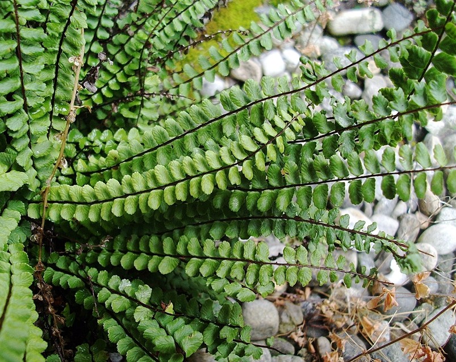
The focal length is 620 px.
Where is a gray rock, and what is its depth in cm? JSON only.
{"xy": [356, 22], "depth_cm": 51.8}
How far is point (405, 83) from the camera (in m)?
0.282
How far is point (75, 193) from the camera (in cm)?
30.9
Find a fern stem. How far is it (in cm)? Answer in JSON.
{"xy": [61, 152], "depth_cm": 30.8}
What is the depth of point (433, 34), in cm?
27.2
